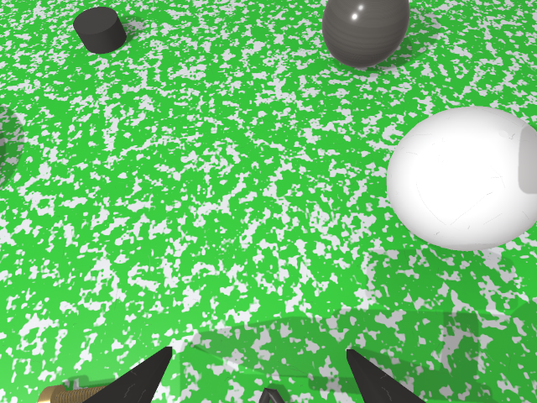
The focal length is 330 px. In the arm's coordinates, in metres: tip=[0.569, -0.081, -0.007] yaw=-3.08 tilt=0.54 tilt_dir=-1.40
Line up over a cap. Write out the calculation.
Cap: at (100, 29)
Going straight down, the gripper lands at: (260, 352)
Offset right in the image ≈ -0.125 m
Offset up in the image ≈ 0.217 m
Image right, in the arm's axes = (cos(yaw), sin(yaw)) = (cos(-3.08), sin(-3.08)) = (-0.998, -0.062)
Image up, in the arm's axes = (-sin(yaw), cos(yaw)) = (0.062, -0.998)
Move = offset right × image right + offset up × image up = -0.125 × (-0.998, -0.062) + 0.217 × (0.062, -0.998) = (0.138, -0.209) m
Target = tip + move = (0.569, -0.081) + (0.138, -0.209) = (0.707, -0.290) m
Distance to move = √(0.138² + (-0.209)²) = 0.250 m
Lined up already (within 0.02 m)? 0.250 ≥ 0.02, so no
